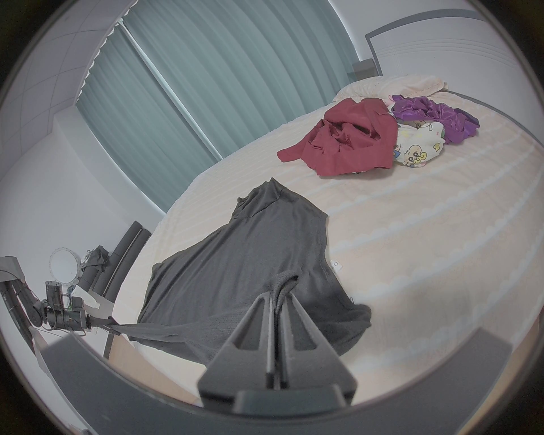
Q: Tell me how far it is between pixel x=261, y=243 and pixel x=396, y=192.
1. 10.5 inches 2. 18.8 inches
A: 1
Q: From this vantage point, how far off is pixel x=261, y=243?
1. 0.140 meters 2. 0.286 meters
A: 2
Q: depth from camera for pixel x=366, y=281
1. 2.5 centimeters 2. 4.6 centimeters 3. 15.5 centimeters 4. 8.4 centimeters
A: 3
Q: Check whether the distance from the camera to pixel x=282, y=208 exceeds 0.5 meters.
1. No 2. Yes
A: 1
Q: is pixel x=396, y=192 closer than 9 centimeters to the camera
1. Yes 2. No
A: 2
